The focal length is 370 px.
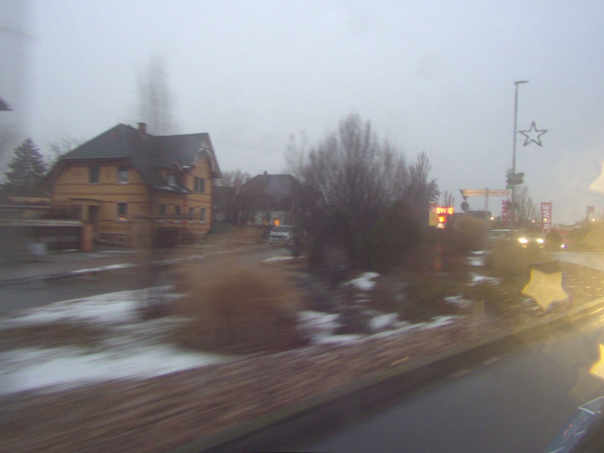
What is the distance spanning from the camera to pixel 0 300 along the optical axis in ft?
28.2

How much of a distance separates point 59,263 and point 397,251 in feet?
44.1

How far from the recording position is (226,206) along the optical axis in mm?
42118

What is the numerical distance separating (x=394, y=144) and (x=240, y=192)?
26.5m

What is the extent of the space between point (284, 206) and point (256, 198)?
2693 centimetres

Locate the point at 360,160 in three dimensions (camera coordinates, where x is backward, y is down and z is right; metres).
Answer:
(-17.65, -2.97, 2.74)

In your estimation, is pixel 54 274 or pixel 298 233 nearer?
pixel 54 274

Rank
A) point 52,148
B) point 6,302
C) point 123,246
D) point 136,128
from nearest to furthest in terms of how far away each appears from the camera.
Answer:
point 123,246 → point 136,128 → point 6,302 → point 52,148

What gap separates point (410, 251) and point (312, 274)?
2.69 meters

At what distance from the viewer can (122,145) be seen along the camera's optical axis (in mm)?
6377

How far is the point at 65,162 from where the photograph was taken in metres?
30.3

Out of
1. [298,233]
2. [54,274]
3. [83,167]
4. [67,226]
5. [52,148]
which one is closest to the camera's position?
[54,274]

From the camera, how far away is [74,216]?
24.0 m

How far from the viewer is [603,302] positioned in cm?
722

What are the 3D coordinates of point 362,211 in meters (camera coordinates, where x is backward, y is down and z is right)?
(-17.13, -0.68, 2.75)

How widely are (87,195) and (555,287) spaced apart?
3166 centimetres

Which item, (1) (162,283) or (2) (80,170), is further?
(2) (80,170)

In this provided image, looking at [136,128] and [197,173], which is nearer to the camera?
[136,128]

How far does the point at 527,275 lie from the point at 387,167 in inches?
399

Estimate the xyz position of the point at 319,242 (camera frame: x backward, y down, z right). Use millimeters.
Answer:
(-9366, 386, 427)

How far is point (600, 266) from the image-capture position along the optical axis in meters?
13.2

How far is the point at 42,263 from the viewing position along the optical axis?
1524 centimetres

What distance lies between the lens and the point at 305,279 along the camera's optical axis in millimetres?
10105
